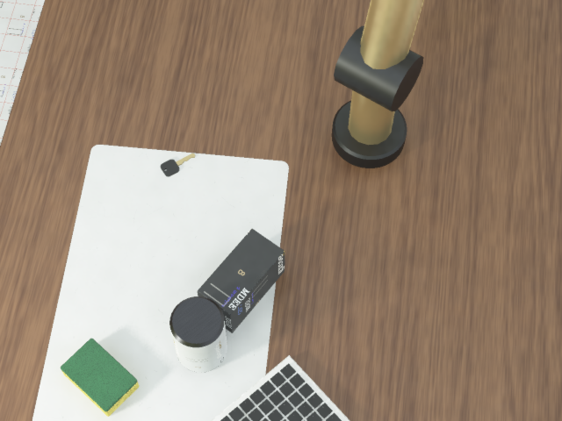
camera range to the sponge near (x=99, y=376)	1.45 metres
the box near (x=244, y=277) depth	1.47 metres
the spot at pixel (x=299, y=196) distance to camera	1.62 metres
